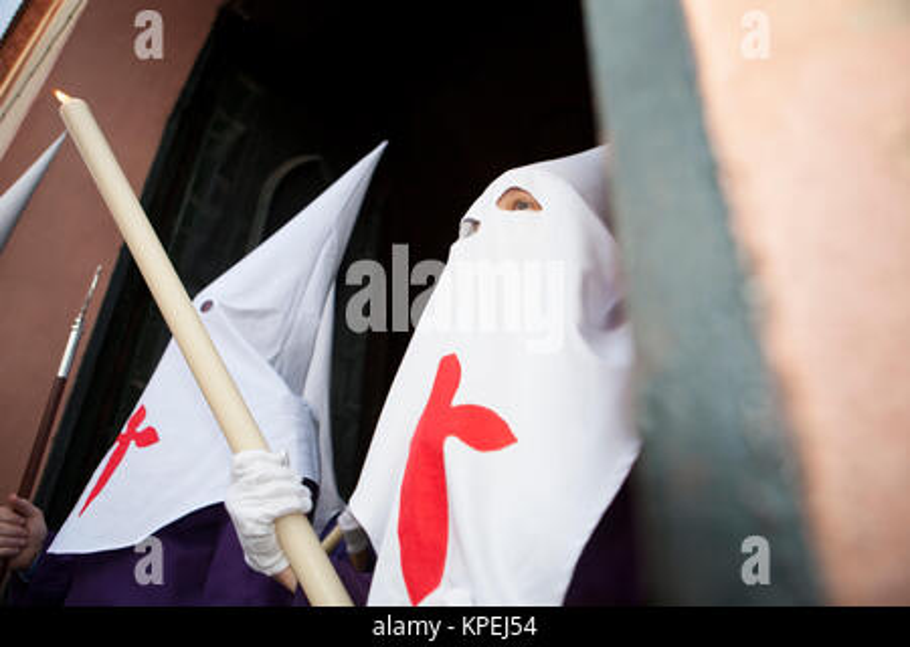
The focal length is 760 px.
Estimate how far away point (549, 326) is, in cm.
80.1
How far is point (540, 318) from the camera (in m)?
0.810
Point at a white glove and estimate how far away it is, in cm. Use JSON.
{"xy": [263, 504], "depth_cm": 80.2}
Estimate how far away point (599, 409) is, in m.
0.733
